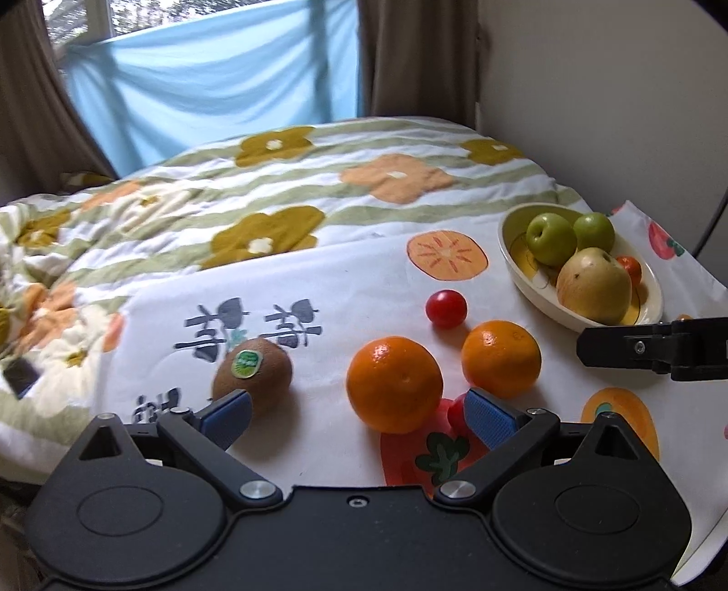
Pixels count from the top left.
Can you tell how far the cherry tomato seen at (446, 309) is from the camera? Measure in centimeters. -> approx. 26.3 cm
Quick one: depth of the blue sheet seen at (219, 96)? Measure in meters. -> approx. 1.163 m
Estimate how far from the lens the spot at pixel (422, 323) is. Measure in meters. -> approx. 0.280 m
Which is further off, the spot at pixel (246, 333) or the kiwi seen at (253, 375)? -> the spot at pixel (246, 333)
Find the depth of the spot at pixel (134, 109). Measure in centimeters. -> approx. 104.5 cm
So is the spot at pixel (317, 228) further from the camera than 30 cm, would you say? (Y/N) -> Y
